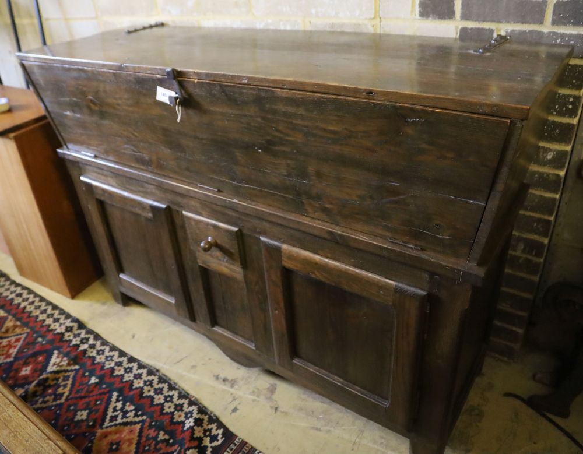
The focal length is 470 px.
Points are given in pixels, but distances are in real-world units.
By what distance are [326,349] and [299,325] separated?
10 centimetres

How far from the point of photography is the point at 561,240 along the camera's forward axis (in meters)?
1.43

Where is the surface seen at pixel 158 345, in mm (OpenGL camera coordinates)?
(-505, -451, -1777)

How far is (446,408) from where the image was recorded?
46.1 inches

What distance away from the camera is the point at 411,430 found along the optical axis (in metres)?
1.27

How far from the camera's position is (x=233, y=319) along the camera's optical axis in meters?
1.53

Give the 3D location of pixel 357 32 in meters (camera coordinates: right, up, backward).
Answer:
(0.19, 0.57, -1.38)

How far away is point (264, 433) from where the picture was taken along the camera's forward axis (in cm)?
144

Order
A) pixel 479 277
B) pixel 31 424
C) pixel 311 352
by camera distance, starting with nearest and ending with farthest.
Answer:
pixel 479 277, pixel 31 424, pixel 311 352

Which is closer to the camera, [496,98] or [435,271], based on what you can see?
[496,98]

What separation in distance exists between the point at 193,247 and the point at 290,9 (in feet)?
2.64

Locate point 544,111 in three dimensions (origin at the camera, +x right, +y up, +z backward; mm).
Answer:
(534, 245, -991)

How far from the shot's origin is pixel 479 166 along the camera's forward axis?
0.83 meters

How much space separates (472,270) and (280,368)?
2.54ft

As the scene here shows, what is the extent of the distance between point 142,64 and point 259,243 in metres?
0.54

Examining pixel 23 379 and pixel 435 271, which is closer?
pixel 435 271

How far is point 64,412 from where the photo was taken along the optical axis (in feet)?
5.06

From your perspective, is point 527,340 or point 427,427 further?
point 527,340

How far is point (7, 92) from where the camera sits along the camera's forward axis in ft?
6.93

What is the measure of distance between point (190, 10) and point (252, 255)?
973 mm

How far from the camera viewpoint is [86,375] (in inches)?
65.9

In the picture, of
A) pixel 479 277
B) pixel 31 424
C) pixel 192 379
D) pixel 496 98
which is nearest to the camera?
pixel 496 98

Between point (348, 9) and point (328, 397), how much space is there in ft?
3.79
